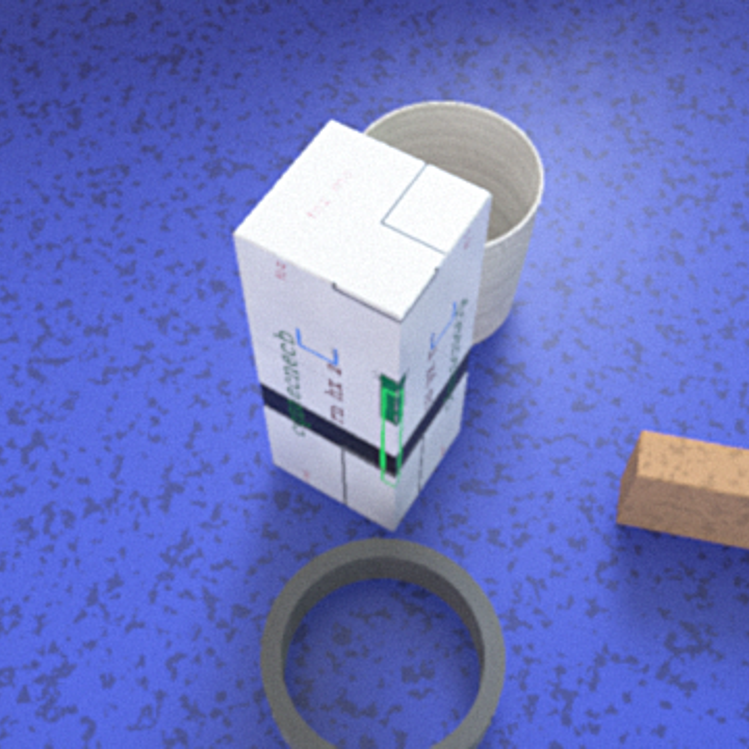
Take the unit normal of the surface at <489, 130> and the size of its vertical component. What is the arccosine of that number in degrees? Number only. 89
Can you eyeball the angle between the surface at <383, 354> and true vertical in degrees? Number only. 0
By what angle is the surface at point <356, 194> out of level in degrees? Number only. 0
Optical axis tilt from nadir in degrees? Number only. 31
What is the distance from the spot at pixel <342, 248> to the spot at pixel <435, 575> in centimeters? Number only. 15.3
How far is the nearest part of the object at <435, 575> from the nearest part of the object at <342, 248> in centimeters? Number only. 1.3
